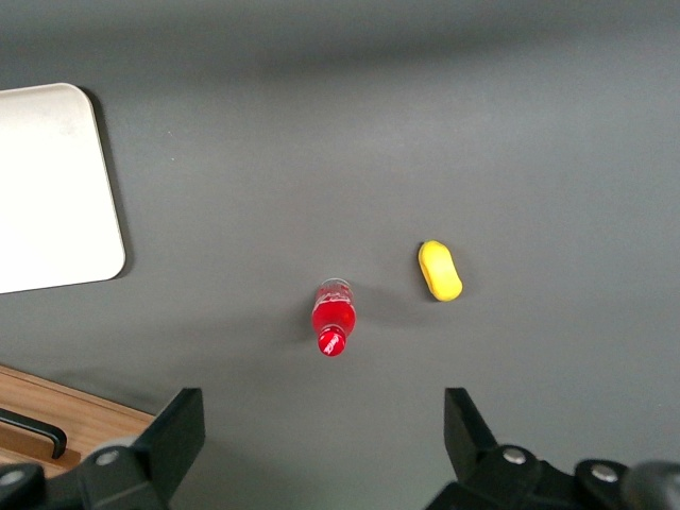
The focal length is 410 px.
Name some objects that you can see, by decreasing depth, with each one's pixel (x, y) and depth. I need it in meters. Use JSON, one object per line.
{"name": "white tray", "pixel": [58, 223], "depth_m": 0.570}
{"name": "wooden drawer", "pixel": [87, 421], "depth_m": 0.567}
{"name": "yellow object", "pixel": [436, 261], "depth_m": 0.541}
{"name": "red bottle", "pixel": [334, 313], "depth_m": 0.457}

